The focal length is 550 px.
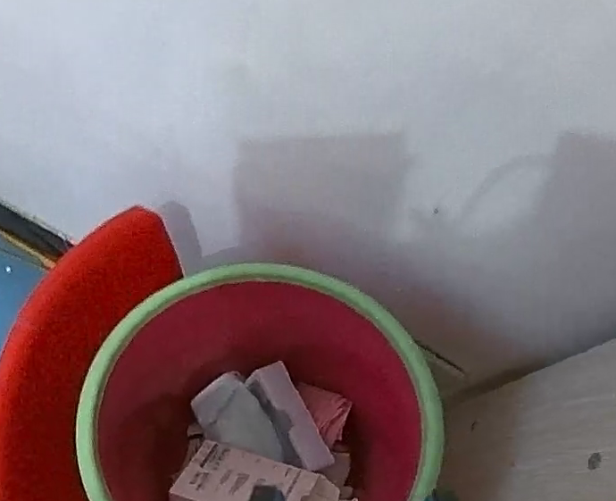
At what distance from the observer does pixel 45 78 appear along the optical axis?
0.464 m

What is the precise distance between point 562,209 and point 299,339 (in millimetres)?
267

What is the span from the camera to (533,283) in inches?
15.70

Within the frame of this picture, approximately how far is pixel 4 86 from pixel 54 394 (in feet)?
1.109

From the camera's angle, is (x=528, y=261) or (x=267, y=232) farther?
(x=267, y=232)

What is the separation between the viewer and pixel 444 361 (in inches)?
21.92

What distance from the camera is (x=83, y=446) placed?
12.68 inches

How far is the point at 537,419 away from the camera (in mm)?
392

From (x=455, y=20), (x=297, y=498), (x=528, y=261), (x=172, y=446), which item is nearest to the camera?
(x=455, y=20)

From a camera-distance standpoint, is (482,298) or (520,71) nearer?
(520,71)

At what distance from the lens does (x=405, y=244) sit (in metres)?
0.437

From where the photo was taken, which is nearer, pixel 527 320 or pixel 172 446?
pixel 527 320

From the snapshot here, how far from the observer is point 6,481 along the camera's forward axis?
312 mm

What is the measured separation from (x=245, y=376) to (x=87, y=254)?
0.234m

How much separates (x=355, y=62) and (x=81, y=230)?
0.527 meters

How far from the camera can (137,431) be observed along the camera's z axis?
429mm

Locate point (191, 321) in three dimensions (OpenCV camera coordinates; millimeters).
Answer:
(-95, 55, 436)

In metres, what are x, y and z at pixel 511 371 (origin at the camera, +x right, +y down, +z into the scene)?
(0.203, 0.116, 0.511)

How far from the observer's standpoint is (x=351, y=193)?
0.420 m

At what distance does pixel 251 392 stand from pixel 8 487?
263 millimetres

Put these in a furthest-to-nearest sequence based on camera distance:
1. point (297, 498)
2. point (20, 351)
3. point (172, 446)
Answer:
point (172, 446) → point (297, 498) → point (20, 351)

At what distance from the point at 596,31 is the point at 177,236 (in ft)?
1.575

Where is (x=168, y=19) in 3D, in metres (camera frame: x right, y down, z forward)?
(-0.097, -0.164, 0.351)
